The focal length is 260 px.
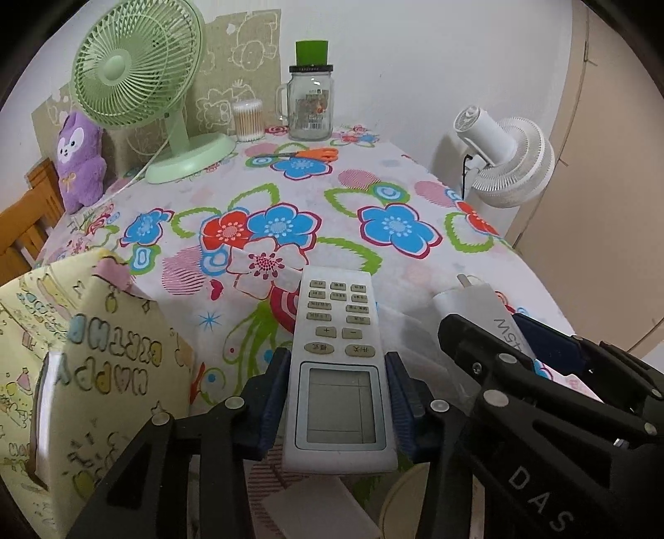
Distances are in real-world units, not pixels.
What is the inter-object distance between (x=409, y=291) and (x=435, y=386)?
75 mm

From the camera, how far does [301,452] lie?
7.9 centimetres

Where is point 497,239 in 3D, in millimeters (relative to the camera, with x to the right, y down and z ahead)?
(182, -56, 238)

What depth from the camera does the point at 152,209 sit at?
0.26 meters

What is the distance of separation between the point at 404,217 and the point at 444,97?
0.55 meters

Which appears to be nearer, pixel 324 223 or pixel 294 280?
pixel 294 280

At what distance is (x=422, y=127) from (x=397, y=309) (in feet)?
2.05

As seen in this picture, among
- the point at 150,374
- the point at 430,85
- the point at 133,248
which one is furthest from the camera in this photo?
the point at 430,85

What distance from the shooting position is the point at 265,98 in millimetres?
399

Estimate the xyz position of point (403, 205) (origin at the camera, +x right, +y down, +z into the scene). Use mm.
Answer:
(75, -93, 262)

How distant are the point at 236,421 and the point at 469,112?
0.69 metres

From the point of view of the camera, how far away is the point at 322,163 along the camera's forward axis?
320 millimetres

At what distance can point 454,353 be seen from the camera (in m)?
0.10

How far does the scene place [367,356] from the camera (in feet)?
0.37

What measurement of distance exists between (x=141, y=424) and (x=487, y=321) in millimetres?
171

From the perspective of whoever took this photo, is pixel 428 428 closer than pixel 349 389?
Yes

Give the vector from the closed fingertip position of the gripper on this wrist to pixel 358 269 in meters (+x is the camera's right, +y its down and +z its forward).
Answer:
(0.019, -0.051, 0.070)

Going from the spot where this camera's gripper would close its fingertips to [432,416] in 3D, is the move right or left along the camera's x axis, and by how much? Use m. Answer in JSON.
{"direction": "right", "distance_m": 0.031}

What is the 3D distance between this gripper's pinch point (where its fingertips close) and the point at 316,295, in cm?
3.4

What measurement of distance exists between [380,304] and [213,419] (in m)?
0.14

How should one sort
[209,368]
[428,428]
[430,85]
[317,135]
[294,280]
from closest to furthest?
1. [428,428]
2. [209,368]
3. [294,280]
4. [317,135]
5. [430,85]

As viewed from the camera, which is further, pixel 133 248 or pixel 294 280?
pixel 133 248

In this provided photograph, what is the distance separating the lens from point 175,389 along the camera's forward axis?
0.366 ft

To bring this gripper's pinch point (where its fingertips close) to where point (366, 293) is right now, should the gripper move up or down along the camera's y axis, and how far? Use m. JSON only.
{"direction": "up", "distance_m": 0.033}

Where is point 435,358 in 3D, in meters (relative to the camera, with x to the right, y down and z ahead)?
(0.067, 0.045, 0.155)

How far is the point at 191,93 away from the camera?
1.073 ft

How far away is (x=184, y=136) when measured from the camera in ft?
1.03
